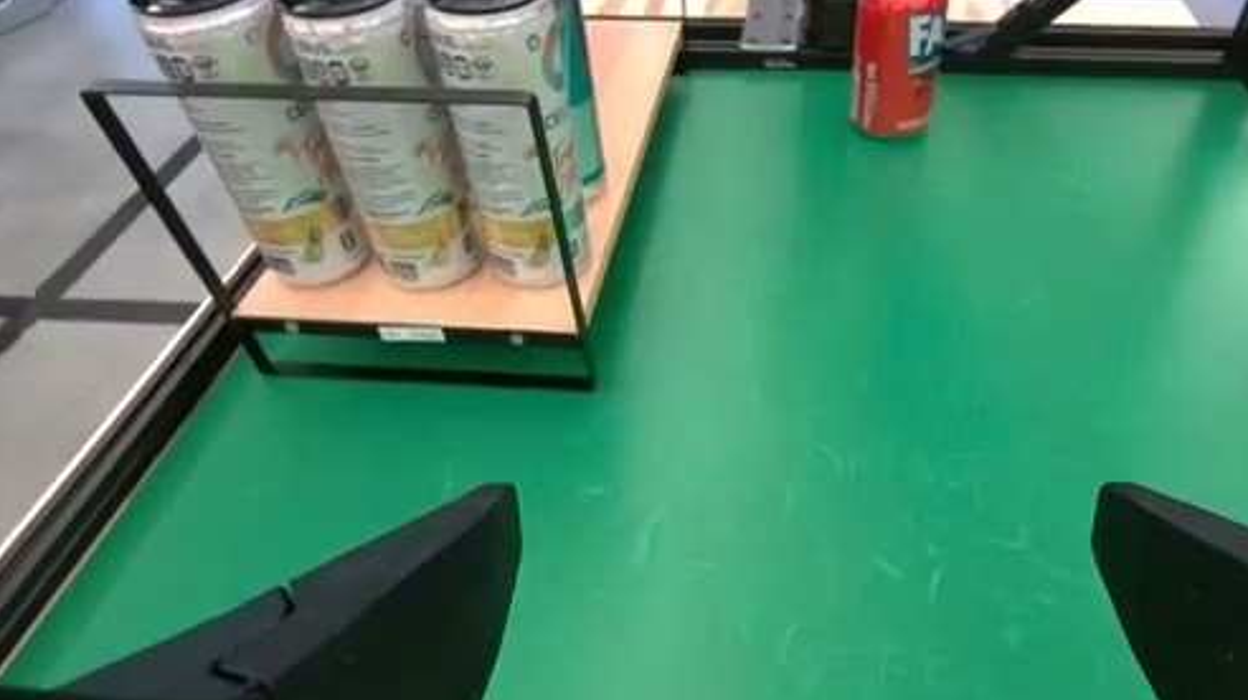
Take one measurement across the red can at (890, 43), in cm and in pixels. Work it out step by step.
Real size ≈ 6.6 cm
Opposite edges: (853, 40), (941, 48)
Apparent size = √((941 − 853)² + (48 − 40)²) = 88 px
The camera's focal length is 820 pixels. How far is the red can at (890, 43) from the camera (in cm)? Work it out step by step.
Distance = focal length × real size / apparent size = 820 × 6.6 / 88 = 61.5 cm
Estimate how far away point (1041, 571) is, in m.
0.386
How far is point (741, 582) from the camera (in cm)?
38.6
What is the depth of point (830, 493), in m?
0.421
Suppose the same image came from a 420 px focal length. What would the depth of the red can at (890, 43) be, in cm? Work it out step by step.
Distance = focal length × real size / apparent size = 420 × 6.6 / 88 = 31.5 cm
